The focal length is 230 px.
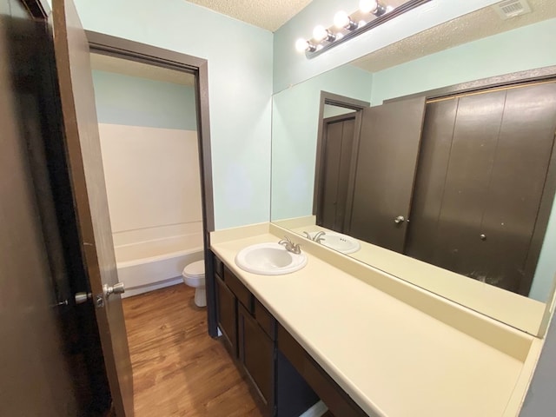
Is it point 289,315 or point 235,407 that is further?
point 235,407

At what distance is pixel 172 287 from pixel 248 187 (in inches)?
63.6

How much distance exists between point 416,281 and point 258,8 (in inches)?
69.6

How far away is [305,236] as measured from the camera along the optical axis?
5.31ft

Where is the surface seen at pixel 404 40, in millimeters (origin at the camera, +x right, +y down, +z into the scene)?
(561, -746, 1021)

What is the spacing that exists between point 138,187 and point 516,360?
127 inches

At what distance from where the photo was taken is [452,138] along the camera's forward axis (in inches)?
36.4

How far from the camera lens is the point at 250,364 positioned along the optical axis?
135 centimetres

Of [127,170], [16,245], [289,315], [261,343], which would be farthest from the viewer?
[127,170]

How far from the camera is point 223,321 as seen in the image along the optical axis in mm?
1724

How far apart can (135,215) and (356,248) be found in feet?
8.57

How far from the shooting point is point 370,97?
1.20m

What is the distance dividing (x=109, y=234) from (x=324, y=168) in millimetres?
1334

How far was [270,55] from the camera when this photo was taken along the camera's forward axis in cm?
172

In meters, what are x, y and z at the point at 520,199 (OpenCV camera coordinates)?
(0.82, -0.03, 0.77)

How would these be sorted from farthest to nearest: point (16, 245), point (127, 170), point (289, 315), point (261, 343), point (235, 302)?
1. point (127, 170)
2. point (235, 302)
3. point (261, 343)
4. point (289, 315)
5. point (16, 245)

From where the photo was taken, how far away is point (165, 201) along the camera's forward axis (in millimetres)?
2939

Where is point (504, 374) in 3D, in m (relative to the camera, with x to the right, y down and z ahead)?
(0.67, 0.49, 0.68)

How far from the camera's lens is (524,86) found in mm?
755

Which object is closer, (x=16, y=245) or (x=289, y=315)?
(x=16, y=245)

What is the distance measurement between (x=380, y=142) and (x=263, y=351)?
1.24 metres

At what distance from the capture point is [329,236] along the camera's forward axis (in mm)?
1528

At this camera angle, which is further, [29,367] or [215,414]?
[215,414]
